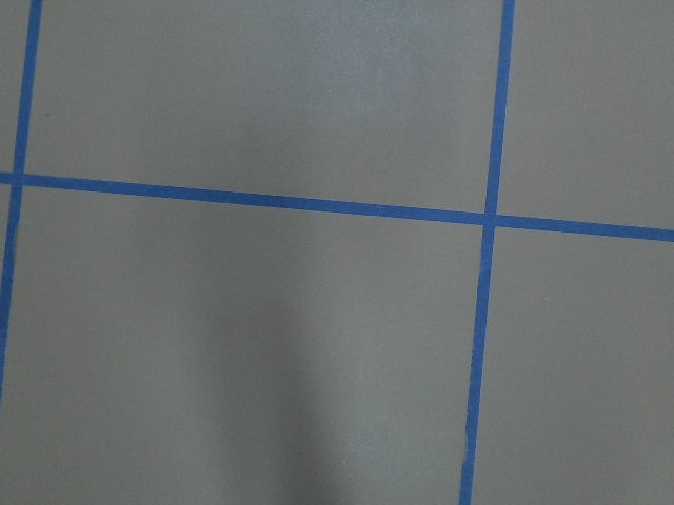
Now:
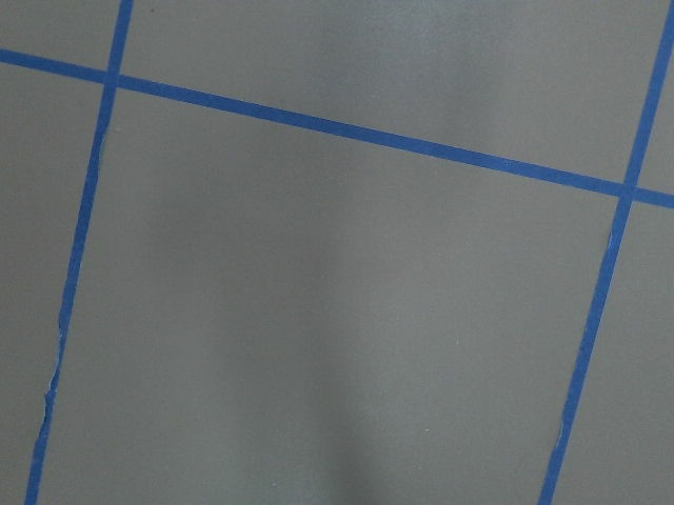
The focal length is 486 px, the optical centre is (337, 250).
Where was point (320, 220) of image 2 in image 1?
[221, 281]
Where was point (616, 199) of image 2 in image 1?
[482, 227]
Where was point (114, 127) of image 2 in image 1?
[24, 222]
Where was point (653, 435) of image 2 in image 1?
[551, 436]
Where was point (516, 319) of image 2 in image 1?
[410, 347]
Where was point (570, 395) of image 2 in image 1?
[470, 410]
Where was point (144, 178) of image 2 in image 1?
[57, 263]
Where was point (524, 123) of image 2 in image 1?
[390, 172]
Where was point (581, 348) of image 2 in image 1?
[473, 366]
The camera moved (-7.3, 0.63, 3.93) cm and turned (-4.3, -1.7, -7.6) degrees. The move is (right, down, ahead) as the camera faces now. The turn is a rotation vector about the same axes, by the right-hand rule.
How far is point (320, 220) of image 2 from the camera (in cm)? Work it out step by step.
Match in image 1: (221, 281)
Lens distortion: small
Corrected for the turn = (221, 281) rotated by (4.3, 1.7, 7.6) degrees = (236, 230)
Shift in x = 236 - 320 = -84 px
Pixels from centre = 236 - 337 = -101 px
Depth = (focal length * move right - pixels from centre * move ahead) / shift = (486 * (-7.3) - (-101) * 3.93) / (-84) = (-3547.8 - (-396.93)) / (-84) = -3150.87 / (-84) = 37.5 cm
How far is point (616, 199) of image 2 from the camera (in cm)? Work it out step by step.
Match in image 1: (482, 227)
Lens distortion: small
Corrected for the turn = (482, 227) rotated by (4.3, 1.7, 7.6) degrees = (503, 211)
Shift in x = 503 - 616 = -113 px
Pixels from centre = 503 - 337 = 166 px
Depth = (focal length * move right - pixels from centre * move ahead) / shift = (486 * (-7.3) - 166 * 3.93) / (-113) = (-3547.8 - 652.38) / (-113) = -4200.18 / (-113) = 37.2 cm
